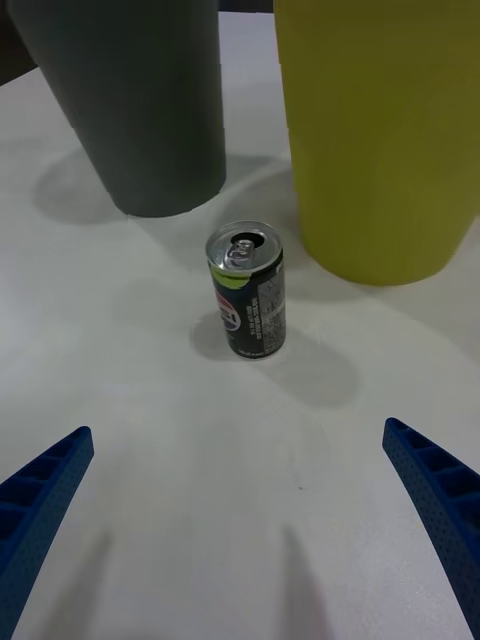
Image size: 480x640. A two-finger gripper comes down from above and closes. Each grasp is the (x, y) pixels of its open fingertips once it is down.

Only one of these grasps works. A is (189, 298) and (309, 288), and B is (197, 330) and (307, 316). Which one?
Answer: A

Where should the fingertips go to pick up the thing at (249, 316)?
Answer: [[197, 283], [297, 271]]

